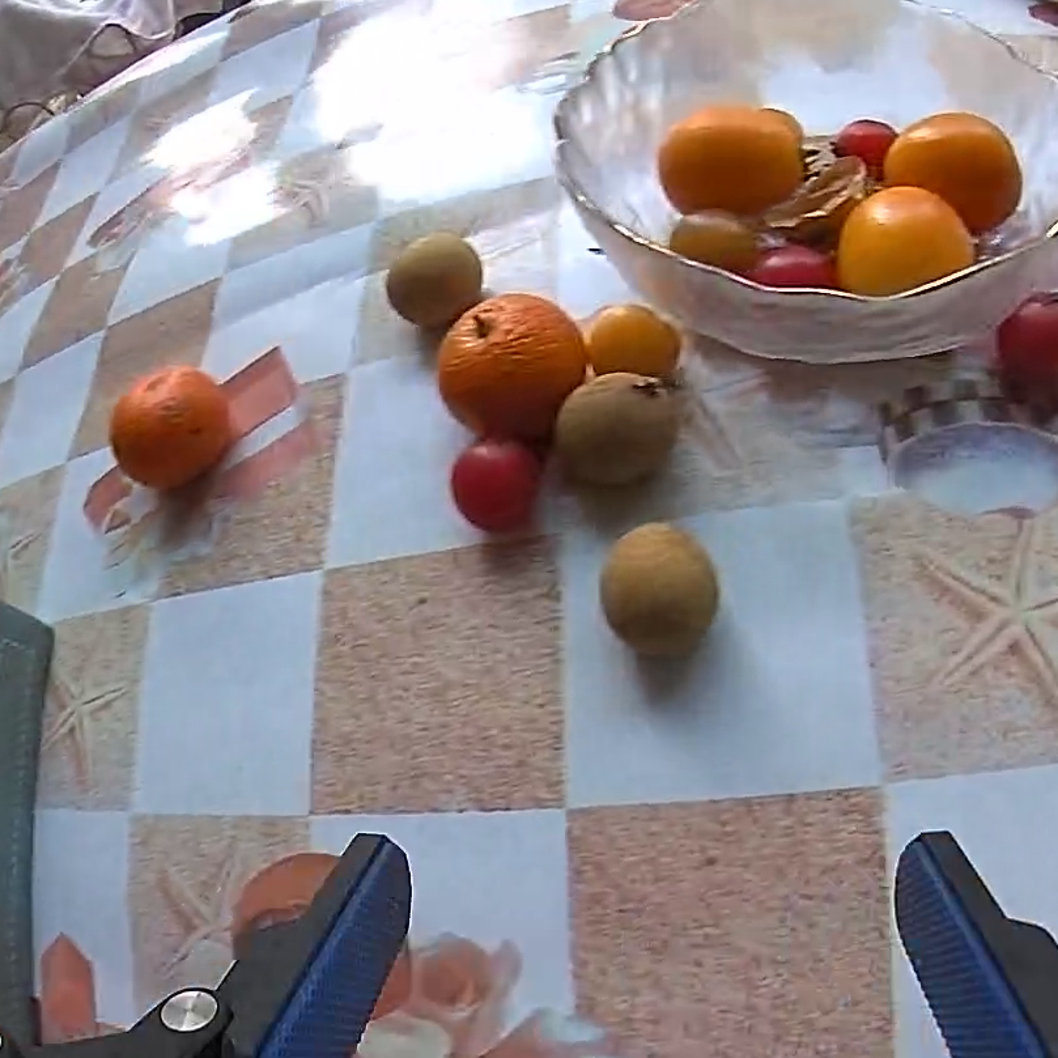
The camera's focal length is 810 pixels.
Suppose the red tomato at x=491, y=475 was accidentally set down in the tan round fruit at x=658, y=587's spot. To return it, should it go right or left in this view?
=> Left
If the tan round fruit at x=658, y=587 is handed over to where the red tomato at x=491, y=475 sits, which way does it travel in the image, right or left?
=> Left
